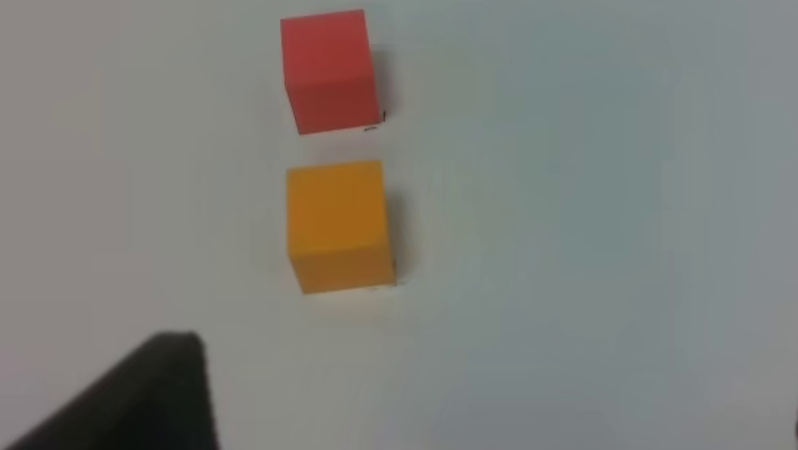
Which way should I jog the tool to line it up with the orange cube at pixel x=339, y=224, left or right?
Left.

